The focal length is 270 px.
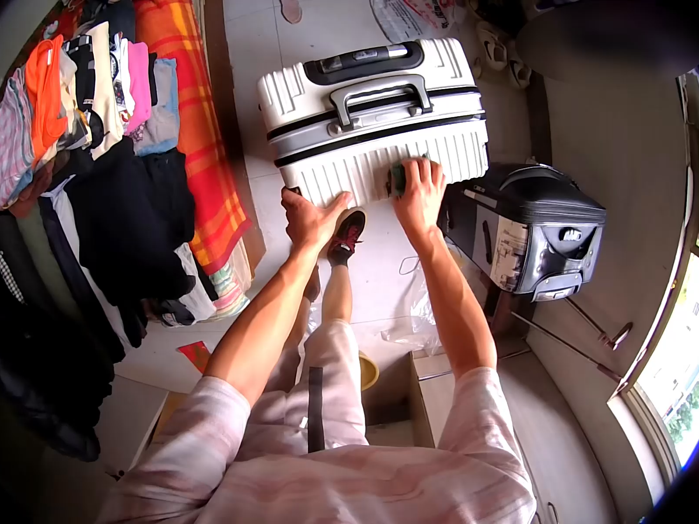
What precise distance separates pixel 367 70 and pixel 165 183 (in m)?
0.497

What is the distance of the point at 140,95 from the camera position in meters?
0.359

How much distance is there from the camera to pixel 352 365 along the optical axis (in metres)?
0.689

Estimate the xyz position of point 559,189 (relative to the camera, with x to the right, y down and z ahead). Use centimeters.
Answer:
(61.0, -19.9, 57.2)

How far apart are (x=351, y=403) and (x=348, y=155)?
549 mm

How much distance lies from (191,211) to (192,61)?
0.452m

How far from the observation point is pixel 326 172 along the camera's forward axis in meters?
0.443

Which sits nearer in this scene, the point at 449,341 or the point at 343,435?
the point at 449,341

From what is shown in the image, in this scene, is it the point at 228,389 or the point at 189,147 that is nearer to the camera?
the point at 228,389

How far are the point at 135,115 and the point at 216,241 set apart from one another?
0.403 meters

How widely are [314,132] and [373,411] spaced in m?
1.711

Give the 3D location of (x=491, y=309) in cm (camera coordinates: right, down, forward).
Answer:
(80.5, 27.3, 134.3)

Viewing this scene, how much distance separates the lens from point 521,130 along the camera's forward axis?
3.276 ft

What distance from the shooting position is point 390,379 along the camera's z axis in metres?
1.513

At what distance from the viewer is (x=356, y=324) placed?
1423 millimetres

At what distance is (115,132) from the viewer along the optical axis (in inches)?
11.49

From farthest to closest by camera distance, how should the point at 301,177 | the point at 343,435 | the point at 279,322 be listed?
the point at 343,435 > the point at 301,177 > the point at 279,322

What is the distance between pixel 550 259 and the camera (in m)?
0.516

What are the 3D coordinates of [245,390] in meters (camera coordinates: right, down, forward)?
(-0.119, 0.153, 0.272)

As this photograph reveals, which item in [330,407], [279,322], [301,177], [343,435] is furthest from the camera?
[330,407]

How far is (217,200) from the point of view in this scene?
67.9 cm

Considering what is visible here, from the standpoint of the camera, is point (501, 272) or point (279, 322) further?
point (501, 272)

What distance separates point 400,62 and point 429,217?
28.2 cm
